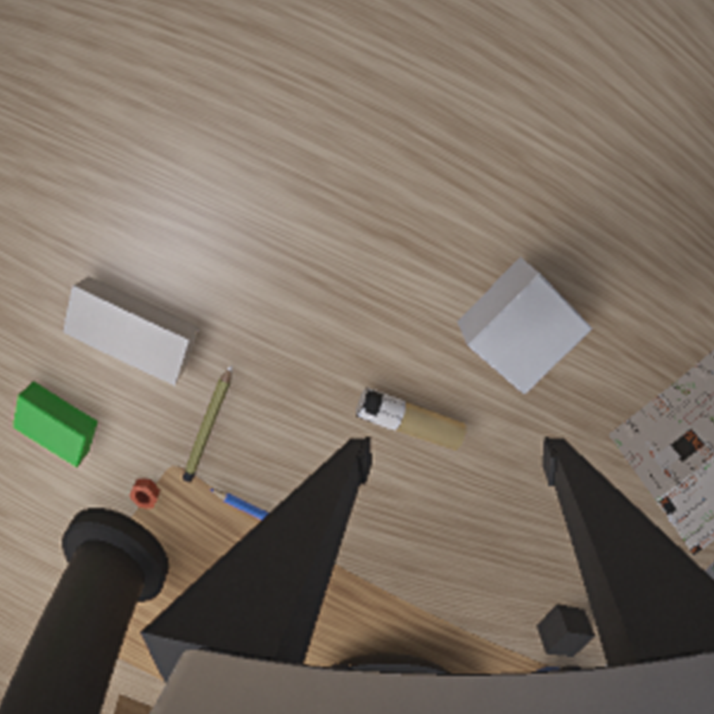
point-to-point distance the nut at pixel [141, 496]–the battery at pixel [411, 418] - 20 cm.
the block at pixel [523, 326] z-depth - 25 cm.
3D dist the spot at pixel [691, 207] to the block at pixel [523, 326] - 14 cm.
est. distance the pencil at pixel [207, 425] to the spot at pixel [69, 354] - 10 cm.
